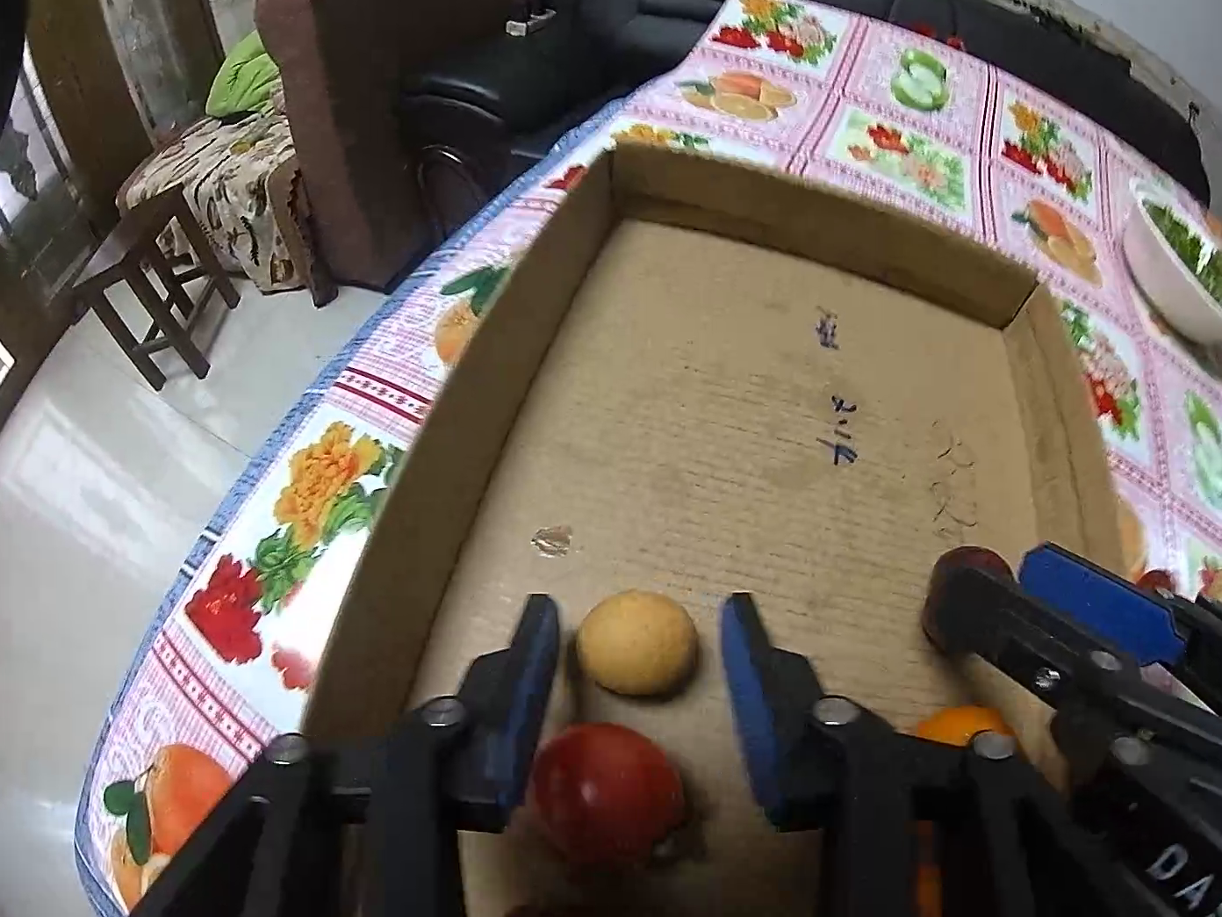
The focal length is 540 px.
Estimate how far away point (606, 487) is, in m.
0.16
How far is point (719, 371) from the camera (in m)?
0.18
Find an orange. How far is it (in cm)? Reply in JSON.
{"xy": [965, 724], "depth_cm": 10.3}
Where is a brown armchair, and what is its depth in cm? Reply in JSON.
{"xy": [385, 69], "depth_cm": 84.4}
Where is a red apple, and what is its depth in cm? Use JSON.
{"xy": [609, 798], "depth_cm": 9.2}
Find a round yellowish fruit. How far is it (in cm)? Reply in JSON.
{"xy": [636, 642], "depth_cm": 11.6}
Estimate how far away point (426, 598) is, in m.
0.13
